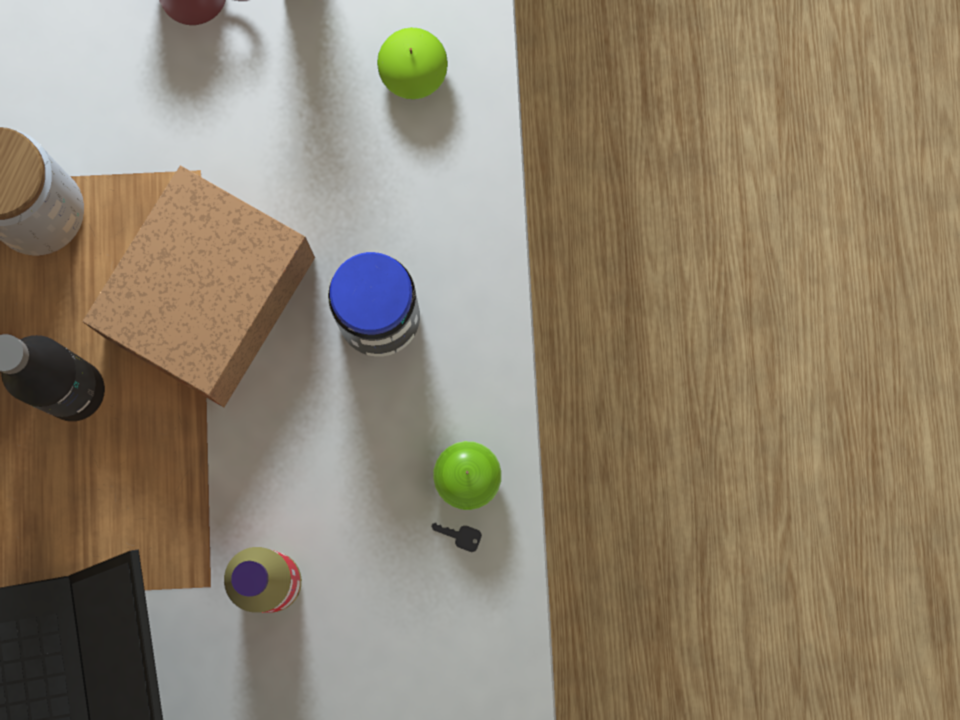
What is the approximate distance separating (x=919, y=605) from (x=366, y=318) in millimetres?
1305

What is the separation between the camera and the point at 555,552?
246.8 cm

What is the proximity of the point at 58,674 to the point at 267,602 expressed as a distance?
23.8cm

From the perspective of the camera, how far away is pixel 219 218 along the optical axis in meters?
1.514

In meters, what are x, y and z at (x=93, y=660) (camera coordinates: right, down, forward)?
(-0.347, 0.269, 1.492)

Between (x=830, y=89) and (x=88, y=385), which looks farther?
(x=830, y=89)

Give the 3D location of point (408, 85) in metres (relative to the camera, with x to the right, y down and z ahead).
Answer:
(-0.068, -0.260, 1.576)

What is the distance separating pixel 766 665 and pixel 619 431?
0.405 meters

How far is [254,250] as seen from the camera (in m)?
1.510

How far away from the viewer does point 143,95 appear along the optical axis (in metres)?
1.627

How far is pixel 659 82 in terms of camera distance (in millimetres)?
2577

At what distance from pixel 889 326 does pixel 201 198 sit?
52.47 inches

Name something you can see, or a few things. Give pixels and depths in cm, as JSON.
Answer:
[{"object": "jar", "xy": [374, 303], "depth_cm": 146.6}, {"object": "bottle", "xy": [262, 580], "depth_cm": 140.5}]

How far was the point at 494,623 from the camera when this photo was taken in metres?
1.550

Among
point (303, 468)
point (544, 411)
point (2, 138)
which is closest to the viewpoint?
point (2, 138)

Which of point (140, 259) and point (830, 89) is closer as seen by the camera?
point (140, 259)

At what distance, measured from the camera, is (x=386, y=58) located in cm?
157.5

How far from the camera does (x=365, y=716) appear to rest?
153.7 cm
